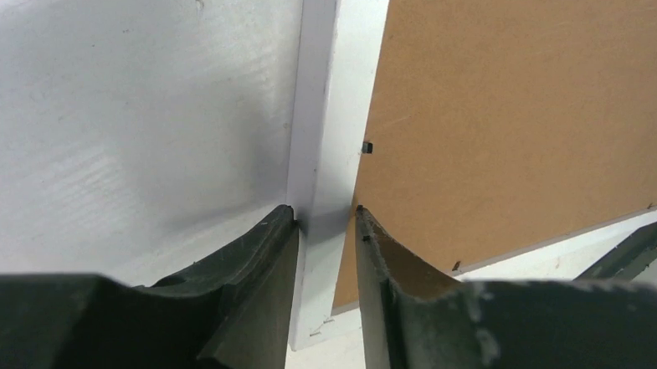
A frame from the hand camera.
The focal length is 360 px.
Tell me the distance between the camera and the brown board at pixel (528, 93). Tell me briefly.
Answer:
Maybe 17.4 cm.
Is the brown board at pixel (528, 93) leftward or rightward of the gripper? Tell me briefly.
Answer:
From what I can see, right.
